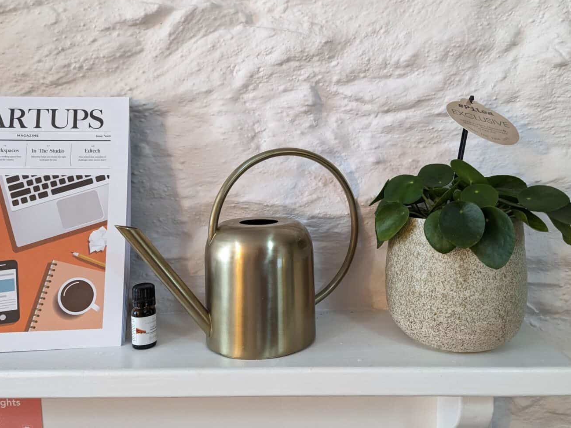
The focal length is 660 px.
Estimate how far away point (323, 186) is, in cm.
83.9
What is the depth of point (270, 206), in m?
0.835
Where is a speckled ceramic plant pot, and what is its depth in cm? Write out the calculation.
Location: (454, 292)
Opposite edges: (387, 271), (522, 315)
Apparent span = sqrt((522 - 387)^2 + (315 - 271)^2) = 142 px
Actual span ≈ 15.0 cm
Distance = focal length * actual span / apparent span = 660 * 15.0 / 142 = 69.7 cm
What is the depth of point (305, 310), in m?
0.735
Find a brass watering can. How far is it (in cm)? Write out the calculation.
Location: (253, 275)
Opposite edges: (208, 345), (333, 165)
Apparent span = sqrt((333 - 208)^2 + (345 - 165)^2) = 219 px
Actual span ≈ 23.8 cm
Distance = focal length * actual span / apparent span = 660 * 23.8 / 219 = 71.7 cm
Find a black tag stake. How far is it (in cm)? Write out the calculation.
Location: (463, 137)
Opposite edges: (460, 159), (472, 95)
Apparent span = sqrt((472 - 460)^2 + (159 - 95)^2) = 65 px
Actual span ≈ 7.4 cm
Distance = focal length * actual span / apparent span = 660 * 7.4 / 65 = 75.1 cm
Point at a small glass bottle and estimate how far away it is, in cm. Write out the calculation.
Location: (143, 316)
Opposite edges: (142, 349), (144, 282)
Apparent span = sqrt((144 - 142)^2 + (349 - 282)^2) = 67 px
Actual span ≈ 7.4 cm
Distance = focal length * actual span / apparent span = 660 * 7.4 / 67 = 72.9 cm
